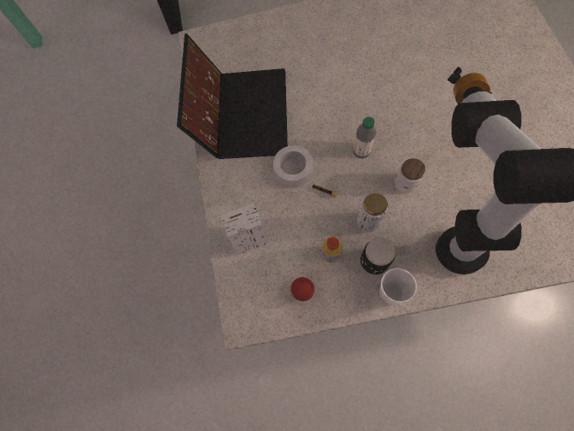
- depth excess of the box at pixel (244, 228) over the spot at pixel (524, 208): 21.0 centimeters
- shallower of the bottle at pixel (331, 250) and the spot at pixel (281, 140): The bottle at pixel (331, 250)
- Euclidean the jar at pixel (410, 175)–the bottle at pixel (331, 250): 28.7 centimeters
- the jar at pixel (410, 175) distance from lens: 109.3 centimeters
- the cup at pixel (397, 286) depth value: 108.5 centimeters
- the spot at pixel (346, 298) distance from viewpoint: 108.3 centimeters
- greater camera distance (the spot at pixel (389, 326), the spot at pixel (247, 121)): The spot at pixel (389, 326)
